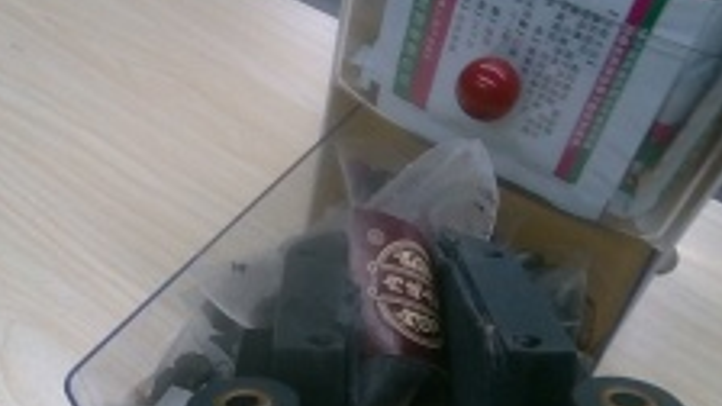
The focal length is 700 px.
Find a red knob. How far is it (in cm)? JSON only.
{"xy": [485, 88], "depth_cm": 19.1}
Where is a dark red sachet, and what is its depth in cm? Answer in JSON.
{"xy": [398, 288], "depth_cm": 10.0}
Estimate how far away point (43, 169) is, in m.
0.349
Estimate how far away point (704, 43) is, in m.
0.171
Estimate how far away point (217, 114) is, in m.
0.407
